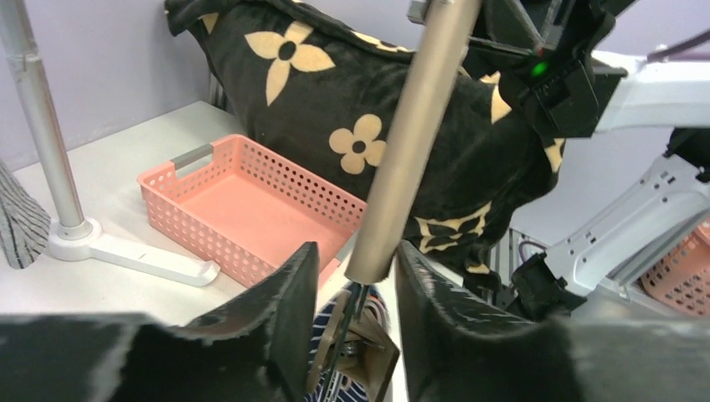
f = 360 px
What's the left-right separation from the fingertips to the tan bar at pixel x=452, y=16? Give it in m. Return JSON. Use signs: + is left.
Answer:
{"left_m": -0.036}
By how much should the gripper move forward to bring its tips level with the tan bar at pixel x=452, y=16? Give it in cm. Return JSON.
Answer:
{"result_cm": 5.4}
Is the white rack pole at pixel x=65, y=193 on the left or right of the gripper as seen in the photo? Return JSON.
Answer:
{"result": "left"}
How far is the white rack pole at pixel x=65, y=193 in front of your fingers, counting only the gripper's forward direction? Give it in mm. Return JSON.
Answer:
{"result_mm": 192}
